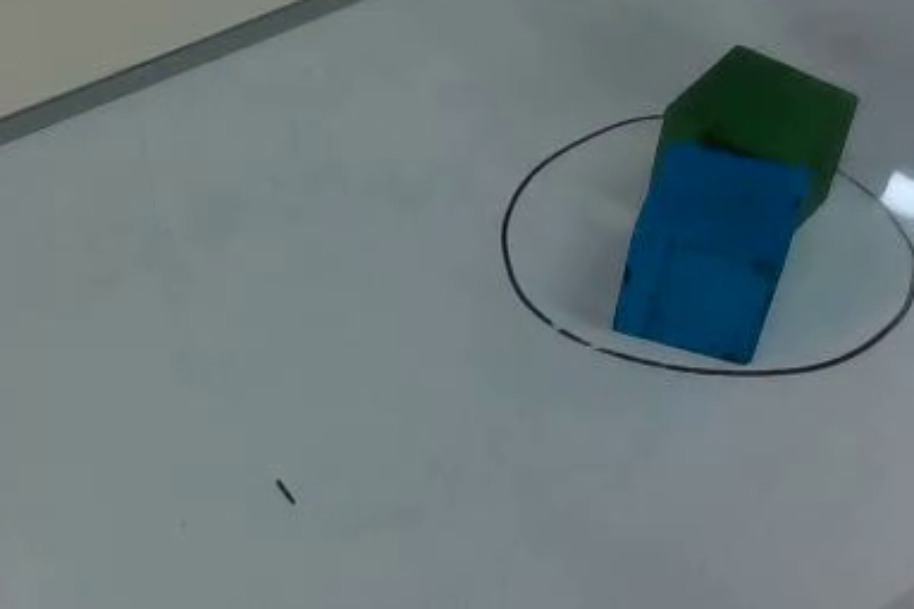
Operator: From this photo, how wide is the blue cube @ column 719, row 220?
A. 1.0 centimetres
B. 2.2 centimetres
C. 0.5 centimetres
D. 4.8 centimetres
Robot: D. 4.8 centimetres
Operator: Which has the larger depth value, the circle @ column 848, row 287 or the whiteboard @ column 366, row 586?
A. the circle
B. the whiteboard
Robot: A. the circle
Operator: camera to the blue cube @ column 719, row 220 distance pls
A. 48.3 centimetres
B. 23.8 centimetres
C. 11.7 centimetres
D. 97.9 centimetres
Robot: A. 48.3 centimetres
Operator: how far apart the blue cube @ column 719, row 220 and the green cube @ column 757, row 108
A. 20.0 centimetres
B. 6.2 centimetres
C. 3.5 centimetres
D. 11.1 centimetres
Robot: B. 6.2 centimetres
